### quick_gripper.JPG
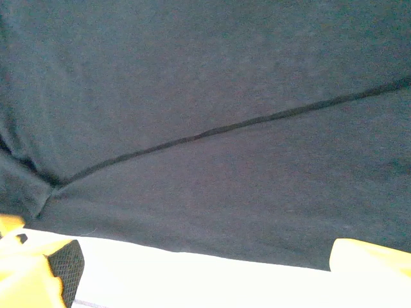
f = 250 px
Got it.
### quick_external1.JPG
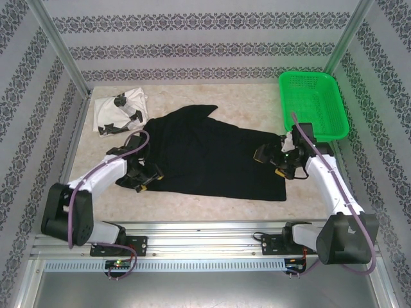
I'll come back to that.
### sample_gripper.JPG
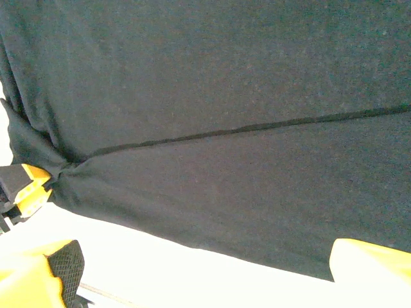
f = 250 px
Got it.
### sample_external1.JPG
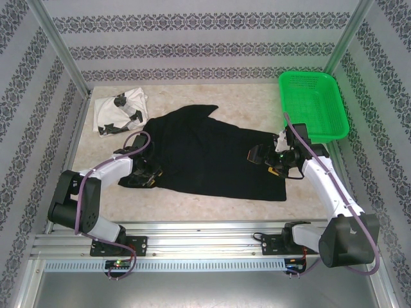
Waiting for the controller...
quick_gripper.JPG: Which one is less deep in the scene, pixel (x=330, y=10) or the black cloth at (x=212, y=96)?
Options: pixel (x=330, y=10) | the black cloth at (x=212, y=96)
pixel (x=330, y=10)
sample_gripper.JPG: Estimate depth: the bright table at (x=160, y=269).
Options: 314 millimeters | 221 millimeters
314 millimeters
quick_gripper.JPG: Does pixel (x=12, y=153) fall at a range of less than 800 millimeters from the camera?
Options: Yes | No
Yes
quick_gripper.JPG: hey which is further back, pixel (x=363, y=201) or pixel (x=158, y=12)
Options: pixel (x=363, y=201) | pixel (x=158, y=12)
pixel (x=158, y=12)
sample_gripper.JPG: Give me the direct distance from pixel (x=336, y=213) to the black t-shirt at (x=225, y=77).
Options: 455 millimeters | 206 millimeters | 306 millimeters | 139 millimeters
139 millimeters
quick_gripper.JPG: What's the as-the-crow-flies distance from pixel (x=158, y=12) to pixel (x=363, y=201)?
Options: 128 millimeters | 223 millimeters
223 millimeters
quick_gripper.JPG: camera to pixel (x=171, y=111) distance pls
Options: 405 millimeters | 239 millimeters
239 millimeters
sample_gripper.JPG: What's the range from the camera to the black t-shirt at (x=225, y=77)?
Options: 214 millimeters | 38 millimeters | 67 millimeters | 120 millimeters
214 millimeters
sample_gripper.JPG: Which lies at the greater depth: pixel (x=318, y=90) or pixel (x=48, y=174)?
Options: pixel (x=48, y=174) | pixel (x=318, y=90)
pixel (x=48, y=174)
